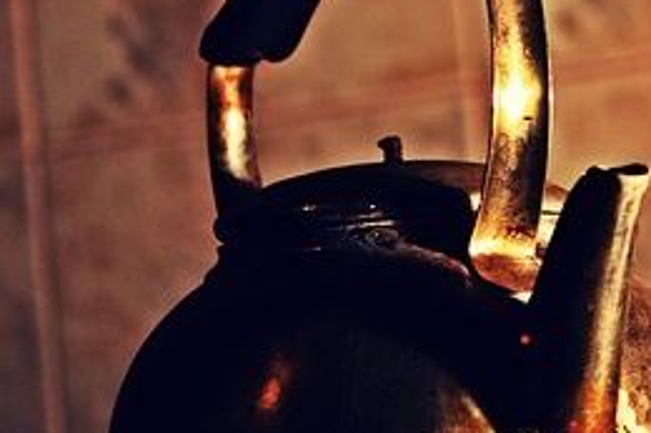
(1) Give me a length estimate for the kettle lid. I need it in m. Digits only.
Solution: 0.11
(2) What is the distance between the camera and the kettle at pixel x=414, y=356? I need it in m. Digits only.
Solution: 1.18
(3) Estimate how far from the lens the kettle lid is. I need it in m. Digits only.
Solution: 1.23
